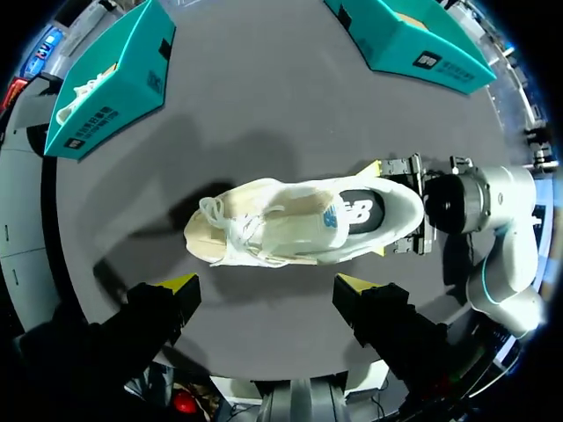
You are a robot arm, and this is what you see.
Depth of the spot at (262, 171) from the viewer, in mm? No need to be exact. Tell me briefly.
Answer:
266 mm from the camera.
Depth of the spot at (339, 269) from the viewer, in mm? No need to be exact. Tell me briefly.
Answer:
266 mm from the camera.
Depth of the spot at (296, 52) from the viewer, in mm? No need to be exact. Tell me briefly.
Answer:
248 mm from the camera.
